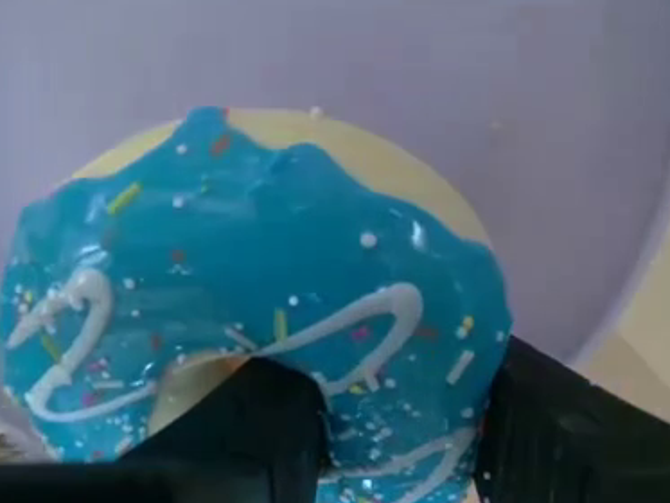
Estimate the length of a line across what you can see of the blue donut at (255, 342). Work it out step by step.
Physical span ~ 7.0 cm
Opposite edges: (12, 244), (488, 387)
Apparent span = sqrt((488 - 12)**2 + (387 - 244)**2) = 497 px
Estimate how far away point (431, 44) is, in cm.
13.5
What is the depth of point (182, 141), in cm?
7.7
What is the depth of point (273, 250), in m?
0.070
